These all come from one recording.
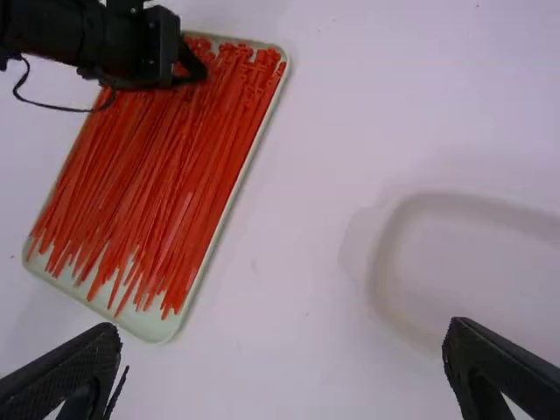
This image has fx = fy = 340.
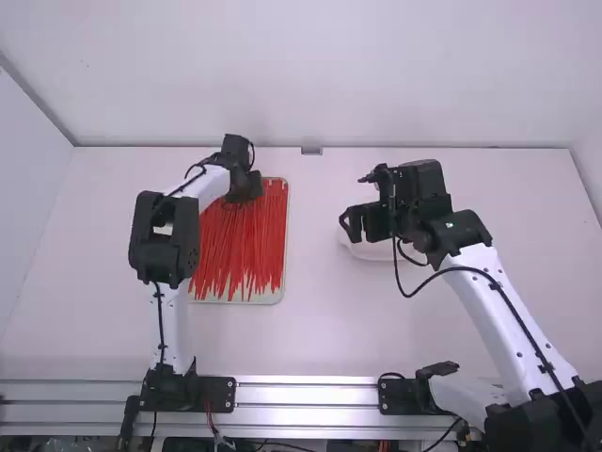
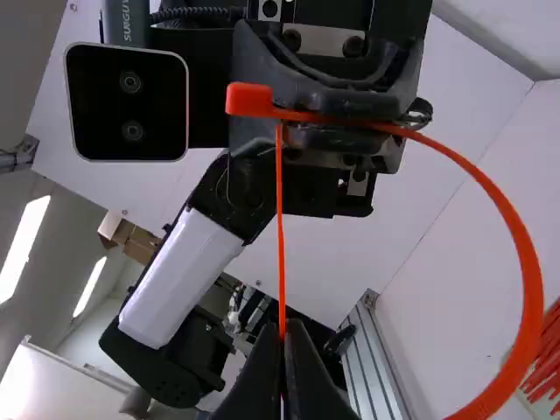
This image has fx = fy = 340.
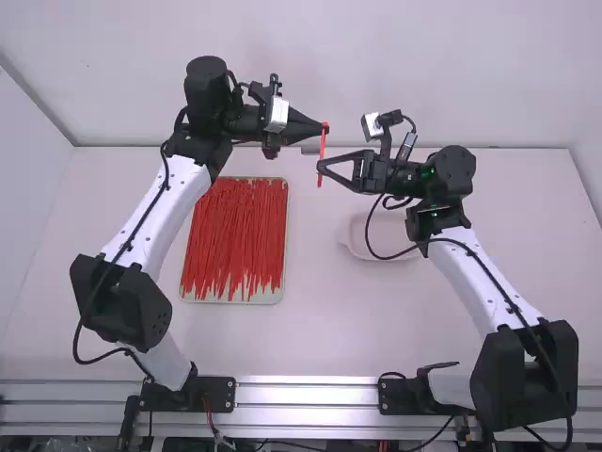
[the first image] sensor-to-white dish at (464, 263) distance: 31 centimeters
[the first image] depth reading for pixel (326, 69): 40 centimeters
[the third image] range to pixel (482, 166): 78 centimeters
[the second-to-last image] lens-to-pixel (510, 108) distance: 77 centimeters
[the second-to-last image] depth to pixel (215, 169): 24 centimeters
